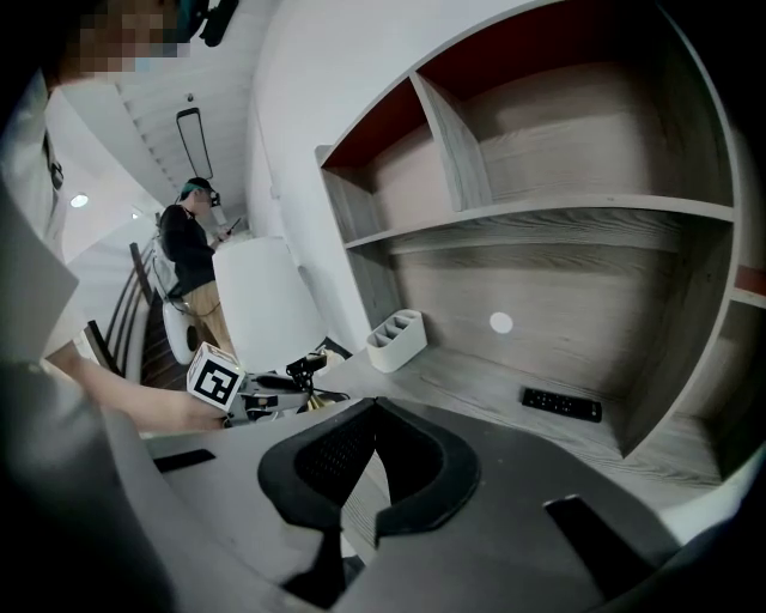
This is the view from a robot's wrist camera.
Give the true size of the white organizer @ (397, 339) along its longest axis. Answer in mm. roughly 184 millimetres
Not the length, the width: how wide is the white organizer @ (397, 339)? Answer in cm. roughly 13.1 centimetres
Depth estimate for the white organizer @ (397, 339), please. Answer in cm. roughly 46.3 centimetres
